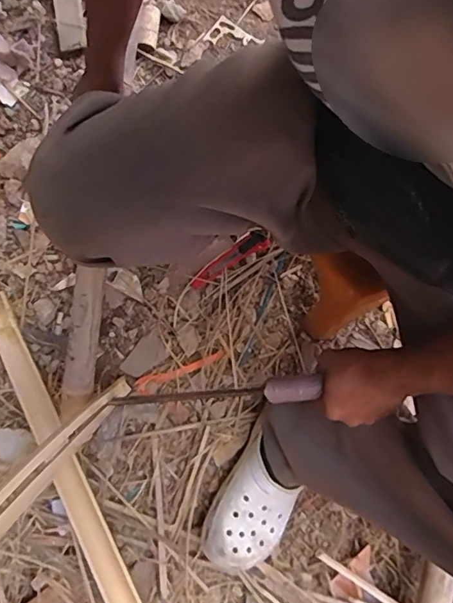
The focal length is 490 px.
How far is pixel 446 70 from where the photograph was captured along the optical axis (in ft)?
0.916

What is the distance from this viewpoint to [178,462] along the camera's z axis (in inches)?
30.12

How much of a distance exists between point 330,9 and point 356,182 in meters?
0.172

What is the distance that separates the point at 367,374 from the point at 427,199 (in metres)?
0.194

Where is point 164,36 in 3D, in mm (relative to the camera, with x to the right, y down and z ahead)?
(-110, -475, 831)

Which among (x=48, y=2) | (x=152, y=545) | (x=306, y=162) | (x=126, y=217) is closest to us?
(x=126, y=217)

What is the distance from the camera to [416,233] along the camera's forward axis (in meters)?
0.441

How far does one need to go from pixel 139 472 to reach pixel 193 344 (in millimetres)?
208

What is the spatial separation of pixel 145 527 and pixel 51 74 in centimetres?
75.0

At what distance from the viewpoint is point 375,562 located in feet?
2.547

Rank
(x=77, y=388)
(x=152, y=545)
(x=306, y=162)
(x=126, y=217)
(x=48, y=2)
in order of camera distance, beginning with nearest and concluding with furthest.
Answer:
(x=126, y=217) < (x=306, y=162) < (x=77, y=388) < (x=152, y=545) < (x=48, y=2)

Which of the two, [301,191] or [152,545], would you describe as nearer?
[301,191]

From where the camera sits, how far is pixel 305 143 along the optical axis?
44.5 cm

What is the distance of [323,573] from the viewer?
2.487 feet

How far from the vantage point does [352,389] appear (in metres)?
0.547

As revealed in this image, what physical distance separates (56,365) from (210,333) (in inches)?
9.82

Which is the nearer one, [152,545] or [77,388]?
[77,388]

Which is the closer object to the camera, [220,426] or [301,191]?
[301,191]

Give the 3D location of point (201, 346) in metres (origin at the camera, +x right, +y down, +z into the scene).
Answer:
(-0.040, 0.070, 0.785)

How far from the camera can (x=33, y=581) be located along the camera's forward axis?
0.723 meters

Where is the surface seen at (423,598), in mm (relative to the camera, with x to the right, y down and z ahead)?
(253, 382, 696)

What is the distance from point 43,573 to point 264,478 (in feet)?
1.156

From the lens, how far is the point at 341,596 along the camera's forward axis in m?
0.741
